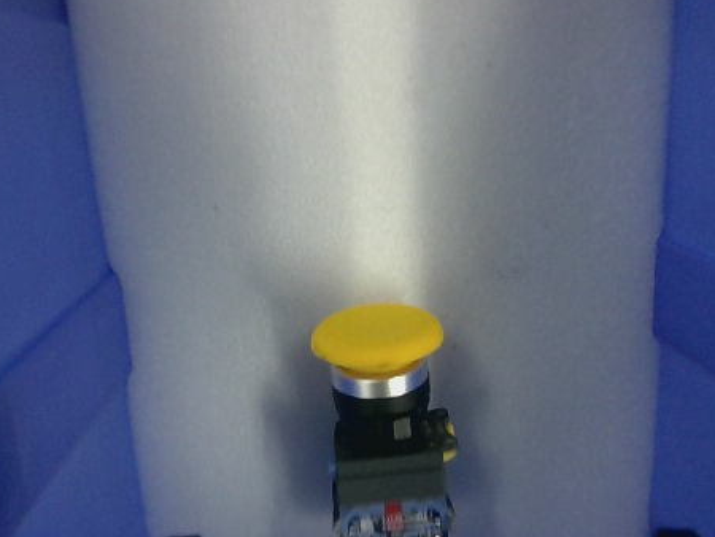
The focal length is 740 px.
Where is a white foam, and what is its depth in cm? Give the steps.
Location: (355, 104)
Opposite edges: (112, 257), (652, 257)
Size in pixels = 652 − 112 = 540 px
Actual size ≈ 16.9 cm
Depth = focal length × actual size / size in pixels = 740 × 16.9 / 540 = 23.2 cm
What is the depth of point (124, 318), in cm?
23.0
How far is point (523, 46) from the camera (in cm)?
21.8
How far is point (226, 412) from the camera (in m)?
0.24
